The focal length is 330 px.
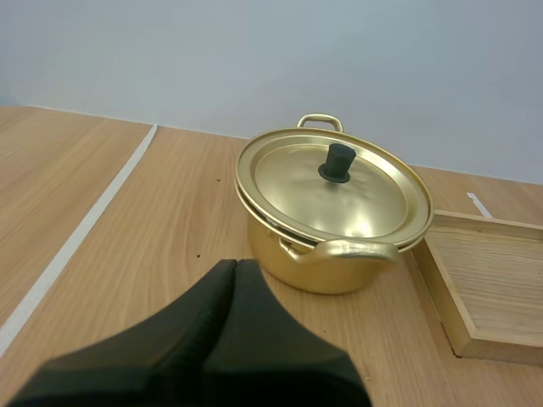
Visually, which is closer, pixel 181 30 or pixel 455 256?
pixel 455 256

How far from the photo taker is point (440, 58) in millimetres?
416

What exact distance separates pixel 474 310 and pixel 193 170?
0.329 meters

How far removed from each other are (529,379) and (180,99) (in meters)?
0.474

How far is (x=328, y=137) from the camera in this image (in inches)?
13.54

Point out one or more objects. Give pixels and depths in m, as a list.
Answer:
- black knob (338, 162): 0.272 m

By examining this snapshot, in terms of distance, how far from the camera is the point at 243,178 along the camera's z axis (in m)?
0.266

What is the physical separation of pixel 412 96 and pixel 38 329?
1.543 ft

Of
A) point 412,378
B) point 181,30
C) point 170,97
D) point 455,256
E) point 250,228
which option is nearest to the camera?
point 412,378

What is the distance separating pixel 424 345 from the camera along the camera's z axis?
0.259 meters

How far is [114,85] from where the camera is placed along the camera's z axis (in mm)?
444

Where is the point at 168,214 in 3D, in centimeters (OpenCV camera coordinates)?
(-11.0, 1.2, 33.2)

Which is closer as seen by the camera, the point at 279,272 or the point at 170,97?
the point at 279,272

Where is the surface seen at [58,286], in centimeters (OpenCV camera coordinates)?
(-16.4, 6.3, 24.5)

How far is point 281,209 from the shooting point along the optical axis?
0.247 m

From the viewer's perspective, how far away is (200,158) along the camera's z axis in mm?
432

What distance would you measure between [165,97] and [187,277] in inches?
11.28

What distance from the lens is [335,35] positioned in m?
0.403
